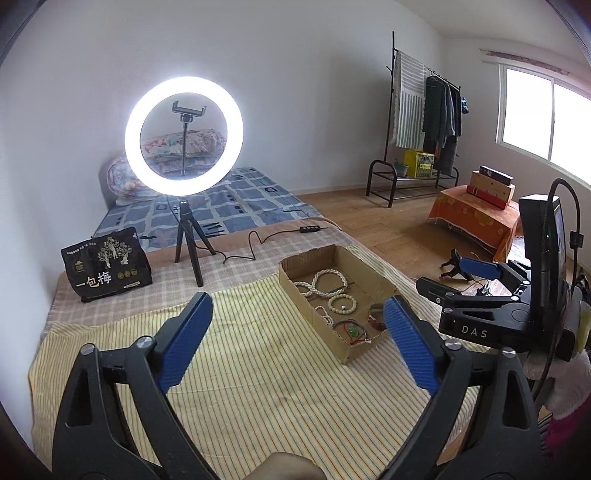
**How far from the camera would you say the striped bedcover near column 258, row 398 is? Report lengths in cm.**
27.6 cm.

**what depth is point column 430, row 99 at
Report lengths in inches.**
67.2 in.

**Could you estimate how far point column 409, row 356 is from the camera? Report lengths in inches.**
3.1 in.

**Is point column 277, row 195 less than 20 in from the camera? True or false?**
False.

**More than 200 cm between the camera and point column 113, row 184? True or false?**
False.

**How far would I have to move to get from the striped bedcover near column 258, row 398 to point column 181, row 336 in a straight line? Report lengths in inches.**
11.4 in.

